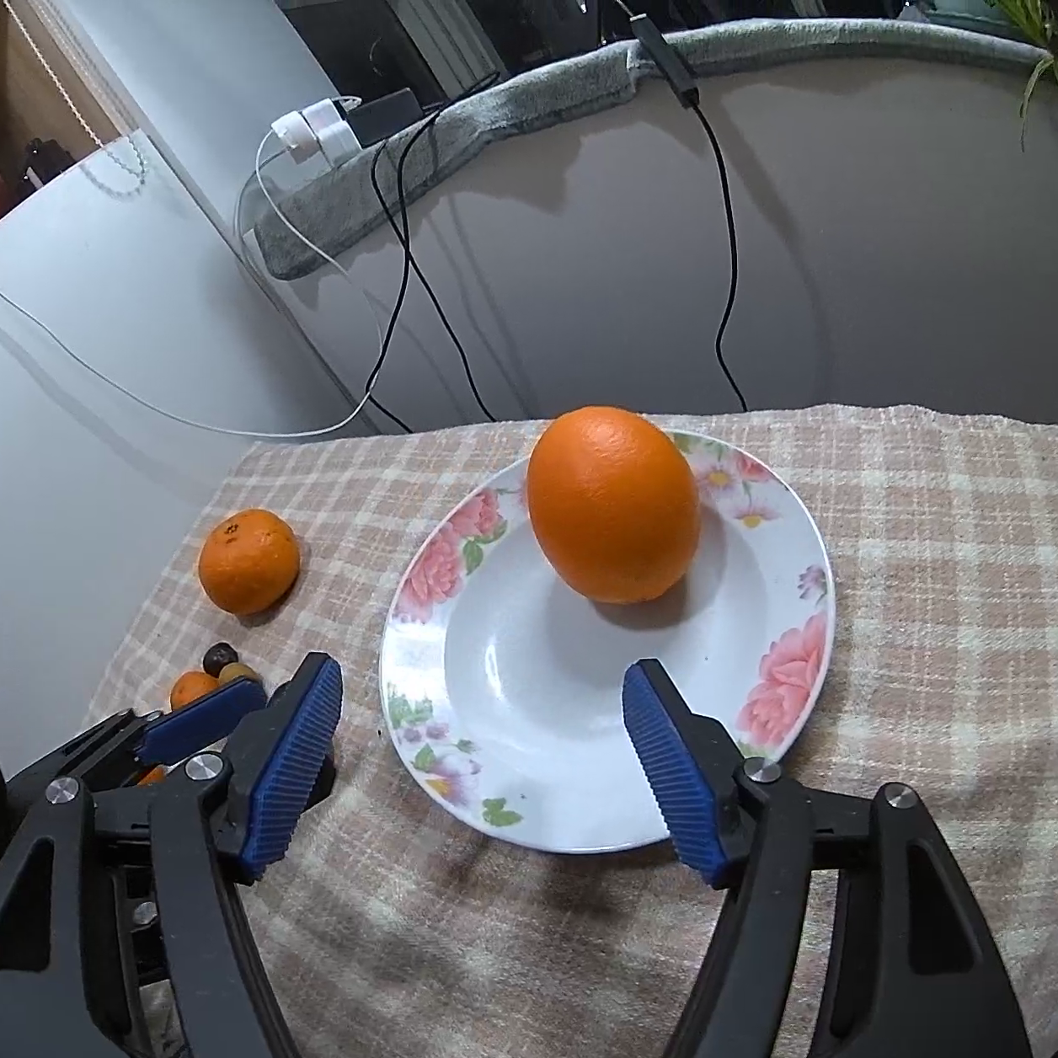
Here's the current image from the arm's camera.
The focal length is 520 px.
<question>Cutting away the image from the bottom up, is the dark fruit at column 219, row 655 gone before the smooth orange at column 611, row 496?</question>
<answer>yes</answer>
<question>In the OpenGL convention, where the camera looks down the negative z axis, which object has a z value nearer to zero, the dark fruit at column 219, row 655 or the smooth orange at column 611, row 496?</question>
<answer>the smooth orange</answer>
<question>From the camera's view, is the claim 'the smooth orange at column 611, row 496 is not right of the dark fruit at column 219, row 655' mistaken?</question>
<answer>yes</answer>
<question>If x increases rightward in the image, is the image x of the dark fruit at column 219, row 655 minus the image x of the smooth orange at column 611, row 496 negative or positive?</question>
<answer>negative</answer>
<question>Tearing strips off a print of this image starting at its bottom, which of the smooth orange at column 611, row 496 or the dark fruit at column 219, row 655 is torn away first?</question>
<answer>the dark fruit</answer>
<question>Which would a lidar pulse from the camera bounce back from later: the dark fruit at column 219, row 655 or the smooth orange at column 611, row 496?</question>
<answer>the dark fruit</answer>
